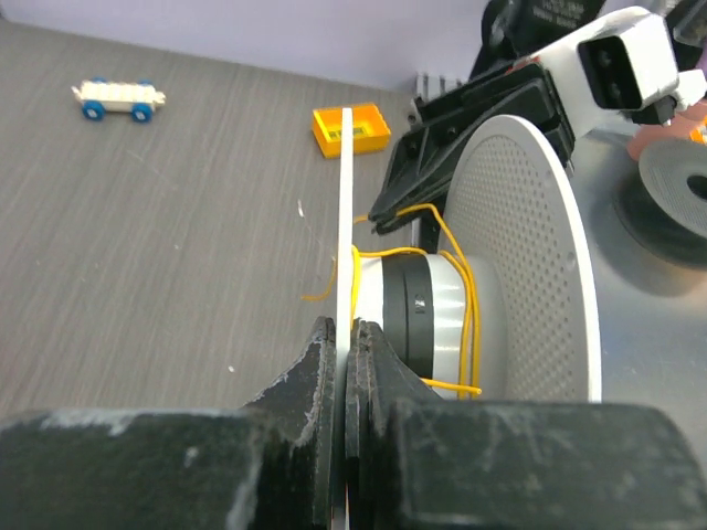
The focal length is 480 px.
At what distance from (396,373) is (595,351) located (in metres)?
0.056

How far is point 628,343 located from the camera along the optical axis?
0.599m

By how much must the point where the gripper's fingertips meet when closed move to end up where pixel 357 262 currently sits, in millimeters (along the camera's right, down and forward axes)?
(3, -20, 31)

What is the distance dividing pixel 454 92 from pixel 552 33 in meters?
0.081

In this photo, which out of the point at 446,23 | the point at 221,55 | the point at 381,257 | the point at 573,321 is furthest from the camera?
the point at 221,55

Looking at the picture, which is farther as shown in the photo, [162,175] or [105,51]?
[105,51]

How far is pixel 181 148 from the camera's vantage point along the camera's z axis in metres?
0.676

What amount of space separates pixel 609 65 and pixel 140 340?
494 millimetres

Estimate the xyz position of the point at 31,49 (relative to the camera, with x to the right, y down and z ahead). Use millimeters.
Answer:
(-505, -339, 746)

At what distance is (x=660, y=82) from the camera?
0.790 ft

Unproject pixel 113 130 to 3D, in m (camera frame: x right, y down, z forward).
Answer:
(-0.341, -0.190, 0.677)

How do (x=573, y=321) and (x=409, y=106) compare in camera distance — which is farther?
(x=409, y=106)

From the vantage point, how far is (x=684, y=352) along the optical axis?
0.604 m

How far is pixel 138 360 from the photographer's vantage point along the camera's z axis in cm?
50.9

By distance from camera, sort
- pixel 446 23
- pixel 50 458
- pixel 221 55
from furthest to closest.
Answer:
pixel 221 55 → pixel 446 23 → pixel 50 458

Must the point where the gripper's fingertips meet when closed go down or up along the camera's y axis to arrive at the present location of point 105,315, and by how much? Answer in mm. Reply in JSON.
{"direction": "down", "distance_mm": 37}

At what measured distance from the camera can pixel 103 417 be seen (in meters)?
0.034

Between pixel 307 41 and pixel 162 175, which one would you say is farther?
pixel 307 41

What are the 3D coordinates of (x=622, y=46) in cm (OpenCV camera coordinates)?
(13.4, -10.9, 23.5)

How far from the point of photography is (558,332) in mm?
130

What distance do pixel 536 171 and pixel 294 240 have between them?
1.598ft

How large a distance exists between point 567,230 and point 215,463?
121 millimetres

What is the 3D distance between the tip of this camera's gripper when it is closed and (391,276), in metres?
0.038

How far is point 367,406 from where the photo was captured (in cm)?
8.0

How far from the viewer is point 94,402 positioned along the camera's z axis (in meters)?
0.480

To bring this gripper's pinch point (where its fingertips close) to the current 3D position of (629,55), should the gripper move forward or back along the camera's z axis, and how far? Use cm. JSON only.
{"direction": "forward", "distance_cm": 8.6}

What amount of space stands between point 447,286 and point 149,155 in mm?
601
